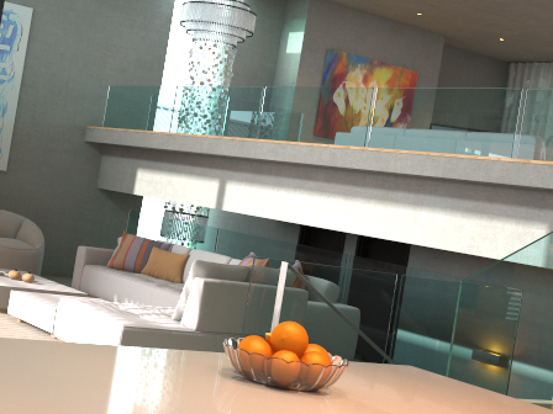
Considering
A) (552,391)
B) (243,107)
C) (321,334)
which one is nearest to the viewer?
(552,391)

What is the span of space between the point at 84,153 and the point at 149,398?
11880 millimetres

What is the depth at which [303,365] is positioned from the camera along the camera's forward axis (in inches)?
103

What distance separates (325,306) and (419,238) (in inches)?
71.8

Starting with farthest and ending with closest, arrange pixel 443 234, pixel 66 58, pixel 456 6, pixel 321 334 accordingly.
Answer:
pixel 456 6
pixel 66 58
pixel 443 234
pixel 321 334

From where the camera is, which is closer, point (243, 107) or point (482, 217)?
point (482, 217)

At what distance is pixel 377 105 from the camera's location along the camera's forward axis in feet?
32.5

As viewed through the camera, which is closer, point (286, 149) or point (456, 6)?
point (286, 149)

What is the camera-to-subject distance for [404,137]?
9.58 meters

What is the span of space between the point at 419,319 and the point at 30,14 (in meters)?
7.07

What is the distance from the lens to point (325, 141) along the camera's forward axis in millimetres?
10409

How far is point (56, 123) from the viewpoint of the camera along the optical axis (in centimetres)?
1359

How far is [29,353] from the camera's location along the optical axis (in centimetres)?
254

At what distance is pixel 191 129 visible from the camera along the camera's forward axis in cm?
1226

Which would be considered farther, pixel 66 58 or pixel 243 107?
pixel 66 58

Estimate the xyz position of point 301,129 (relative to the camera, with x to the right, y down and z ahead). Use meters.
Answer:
(0.24, -0.76, 10.70)

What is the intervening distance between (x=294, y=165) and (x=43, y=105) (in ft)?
13.5

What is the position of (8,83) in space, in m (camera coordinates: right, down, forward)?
(-3.29, -1.52, 13.11)

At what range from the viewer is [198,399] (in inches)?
92.2

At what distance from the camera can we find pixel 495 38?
16.4 metres

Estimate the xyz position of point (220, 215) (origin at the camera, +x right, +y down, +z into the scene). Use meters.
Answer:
(-0.76, 0.11, 14.68)

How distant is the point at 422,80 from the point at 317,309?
9.38 m

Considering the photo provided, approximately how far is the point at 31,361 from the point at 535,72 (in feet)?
53.8
